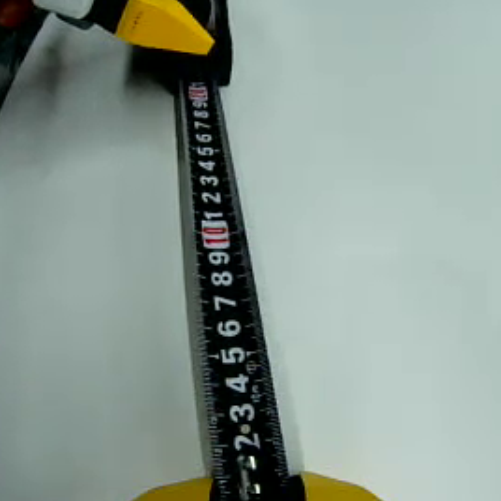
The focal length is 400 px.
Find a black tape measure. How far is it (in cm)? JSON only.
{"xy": [249, 470], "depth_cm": 10.6}
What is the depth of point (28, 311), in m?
0.154
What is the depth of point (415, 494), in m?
0.119
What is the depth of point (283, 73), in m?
0.210
